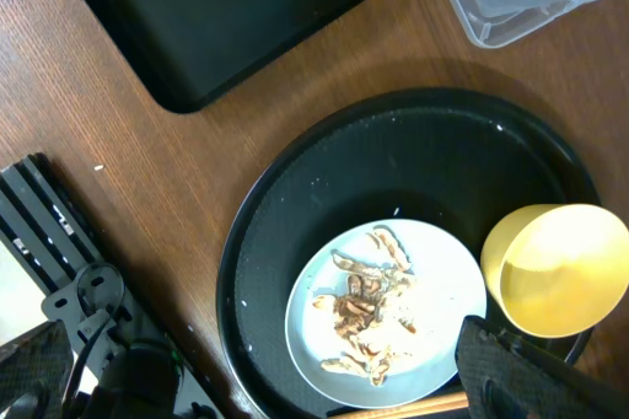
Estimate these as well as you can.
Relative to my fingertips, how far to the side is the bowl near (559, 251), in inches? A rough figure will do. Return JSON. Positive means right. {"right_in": 11}
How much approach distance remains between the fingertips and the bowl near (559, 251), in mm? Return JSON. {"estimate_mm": 240}
